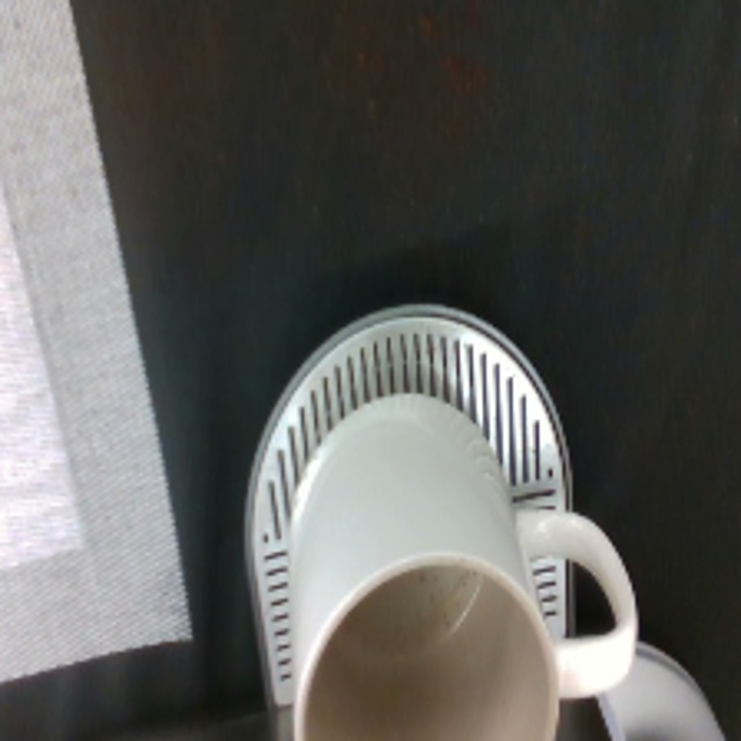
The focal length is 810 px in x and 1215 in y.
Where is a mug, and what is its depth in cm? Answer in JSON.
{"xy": [415, 610], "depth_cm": 37.3}
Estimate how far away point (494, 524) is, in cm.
30.0
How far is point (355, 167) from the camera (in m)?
0.346
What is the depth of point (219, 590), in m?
0.394
